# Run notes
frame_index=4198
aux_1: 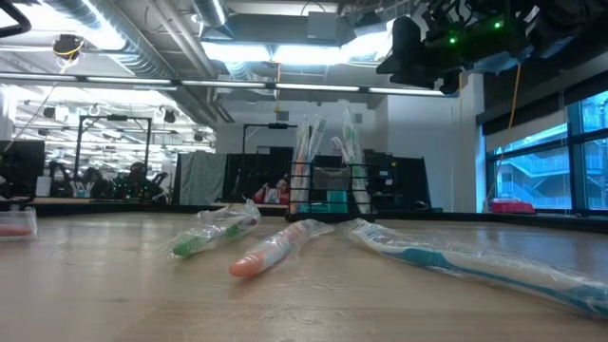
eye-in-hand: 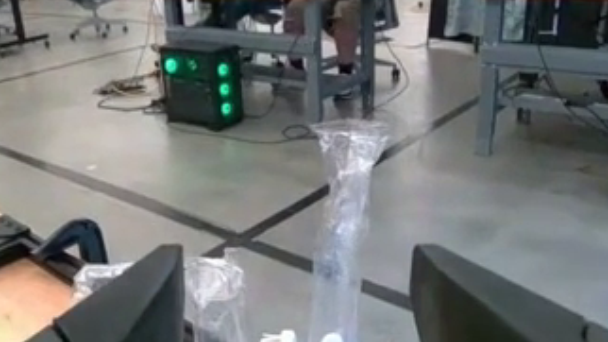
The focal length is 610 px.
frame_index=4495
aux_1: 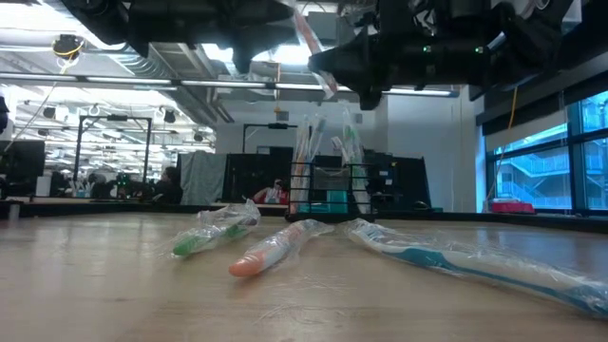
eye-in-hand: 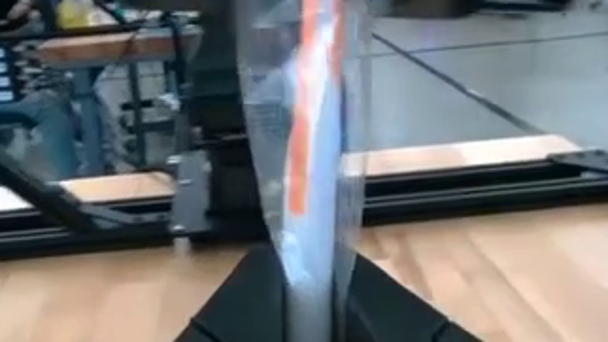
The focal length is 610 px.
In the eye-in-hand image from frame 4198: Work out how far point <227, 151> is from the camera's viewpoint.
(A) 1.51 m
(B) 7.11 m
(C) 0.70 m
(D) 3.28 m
(D)
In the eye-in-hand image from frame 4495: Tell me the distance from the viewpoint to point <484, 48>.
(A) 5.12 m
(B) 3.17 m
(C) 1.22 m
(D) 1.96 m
(A)
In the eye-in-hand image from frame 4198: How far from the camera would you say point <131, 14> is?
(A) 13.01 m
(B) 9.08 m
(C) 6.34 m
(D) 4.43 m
(C)
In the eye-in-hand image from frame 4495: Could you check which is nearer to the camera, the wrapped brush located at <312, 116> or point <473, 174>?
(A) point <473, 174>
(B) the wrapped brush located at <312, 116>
(B)
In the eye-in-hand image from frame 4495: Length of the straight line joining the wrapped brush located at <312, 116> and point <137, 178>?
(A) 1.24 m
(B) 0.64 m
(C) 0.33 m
(B)
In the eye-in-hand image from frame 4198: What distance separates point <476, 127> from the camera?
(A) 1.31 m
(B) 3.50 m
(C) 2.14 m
(B)
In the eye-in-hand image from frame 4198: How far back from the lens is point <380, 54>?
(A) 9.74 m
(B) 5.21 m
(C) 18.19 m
(B)
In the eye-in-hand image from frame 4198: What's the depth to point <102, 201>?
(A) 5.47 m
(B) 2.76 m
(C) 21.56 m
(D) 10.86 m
(B)
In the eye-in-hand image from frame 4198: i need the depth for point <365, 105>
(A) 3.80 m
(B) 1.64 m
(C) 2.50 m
(A)
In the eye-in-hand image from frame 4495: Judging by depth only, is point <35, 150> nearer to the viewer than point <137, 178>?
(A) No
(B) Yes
(A)
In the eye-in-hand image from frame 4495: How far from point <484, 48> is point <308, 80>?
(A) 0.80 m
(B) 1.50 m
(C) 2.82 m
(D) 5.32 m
(D)
